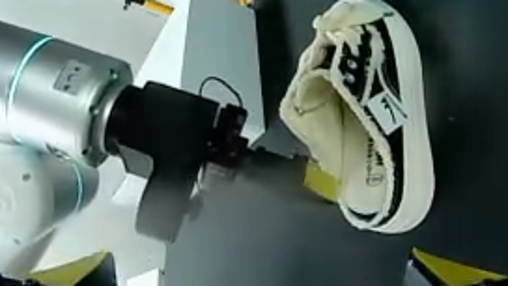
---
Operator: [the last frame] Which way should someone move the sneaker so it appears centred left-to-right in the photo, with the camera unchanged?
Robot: Left.
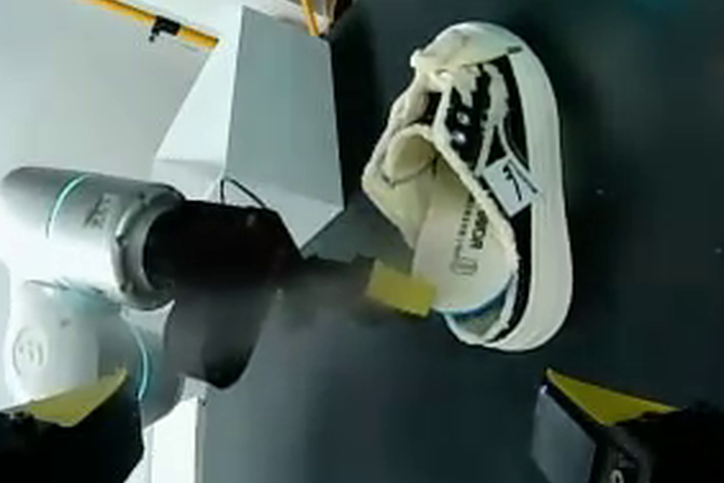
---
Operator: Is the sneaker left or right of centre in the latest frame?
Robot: Right.
